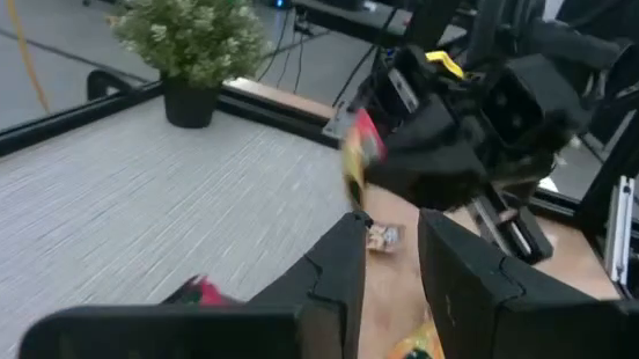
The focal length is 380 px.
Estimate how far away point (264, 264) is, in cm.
35.8
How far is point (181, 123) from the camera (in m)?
0.54
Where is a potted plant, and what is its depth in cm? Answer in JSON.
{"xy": [186, 23], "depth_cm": 44.1}
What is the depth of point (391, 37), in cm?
98.1
